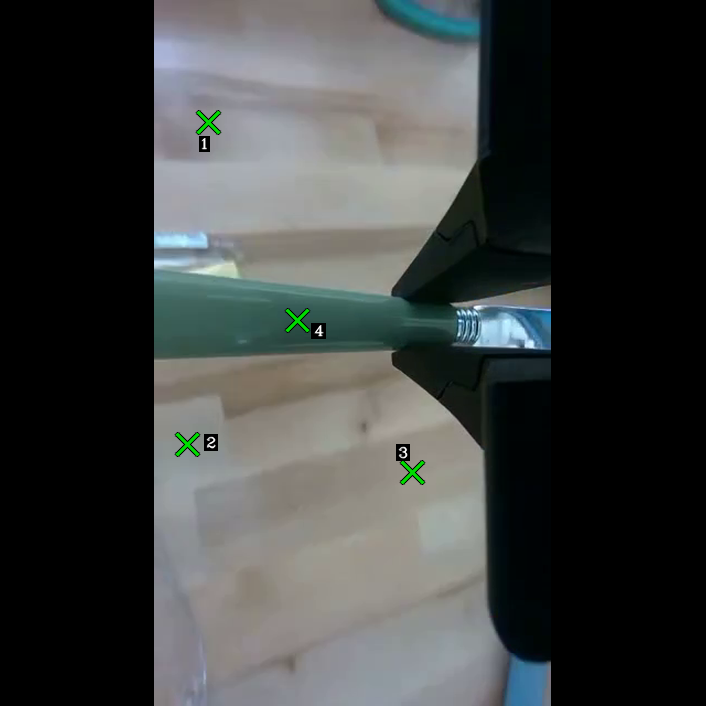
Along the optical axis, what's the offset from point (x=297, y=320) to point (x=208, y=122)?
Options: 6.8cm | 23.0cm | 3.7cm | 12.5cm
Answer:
12.5cm
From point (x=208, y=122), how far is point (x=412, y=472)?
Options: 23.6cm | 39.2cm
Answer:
23.6cm
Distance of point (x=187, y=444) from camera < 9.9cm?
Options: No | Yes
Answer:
No
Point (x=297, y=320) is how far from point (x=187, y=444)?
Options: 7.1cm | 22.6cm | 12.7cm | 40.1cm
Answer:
12.7cm
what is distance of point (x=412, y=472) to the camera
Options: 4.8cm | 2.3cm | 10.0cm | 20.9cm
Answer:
20.9cm
